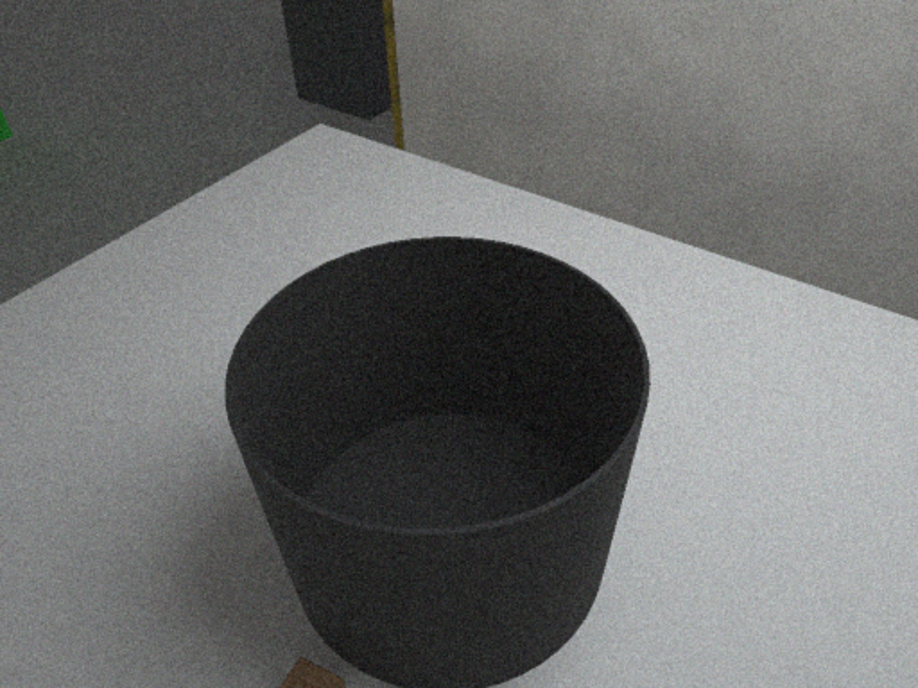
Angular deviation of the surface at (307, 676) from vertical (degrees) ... 90°
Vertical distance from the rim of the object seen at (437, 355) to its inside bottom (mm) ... 96 millimetres
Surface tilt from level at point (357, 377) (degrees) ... 88°
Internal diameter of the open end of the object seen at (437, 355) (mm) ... 130 millimetres
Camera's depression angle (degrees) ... 42°
